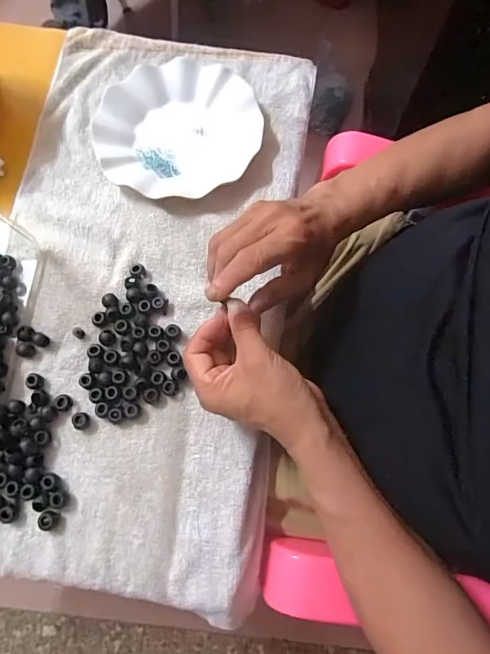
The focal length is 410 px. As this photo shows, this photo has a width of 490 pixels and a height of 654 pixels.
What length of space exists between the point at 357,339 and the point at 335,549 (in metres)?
0.238

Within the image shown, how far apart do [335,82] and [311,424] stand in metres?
1.016

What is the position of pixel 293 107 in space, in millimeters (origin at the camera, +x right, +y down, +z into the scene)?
(58, -262, 494)

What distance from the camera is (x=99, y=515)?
1.176 ft

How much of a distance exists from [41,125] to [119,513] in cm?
43.3

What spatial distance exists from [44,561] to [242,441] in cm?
19.2

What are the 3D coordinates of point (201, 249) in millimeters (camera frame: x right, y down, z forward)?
(-45, -81, 434)

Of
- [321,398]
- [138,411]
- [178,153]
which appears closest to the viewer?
[321,398]

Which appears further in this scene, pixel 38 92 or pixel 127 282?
pixel 38 92

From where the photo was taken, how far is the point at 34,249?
42.4 centimetres

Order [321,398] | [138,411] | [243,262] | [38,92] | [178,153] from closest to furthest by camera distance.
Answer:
[243,262]
[321,398]
[138,411]
[178,153]
[38,92]

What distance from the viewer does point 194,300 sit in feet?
1.363

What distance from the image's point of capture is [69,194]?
17.85 inches

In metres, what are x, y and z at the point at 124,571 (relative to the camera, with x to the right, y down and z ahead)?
(-0.100, 0.203, 0.343)

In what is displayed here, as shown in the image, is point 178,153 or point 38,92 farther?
point 38,92

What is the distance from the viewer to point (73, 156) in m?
0.468

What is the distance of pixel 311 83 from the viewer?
509 mm

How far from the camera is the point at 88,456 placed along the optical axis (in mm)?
372

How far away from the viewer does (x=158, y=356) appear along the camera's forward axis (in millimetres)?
391

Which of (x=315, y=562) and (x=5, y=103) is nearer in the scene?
(x=315, y=562)

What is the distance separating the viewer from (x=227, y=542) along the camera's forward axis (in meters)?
0.352

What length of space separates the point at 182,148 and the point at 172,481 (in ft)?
1.158

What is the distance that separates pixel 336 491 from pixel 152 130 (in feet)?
1.365
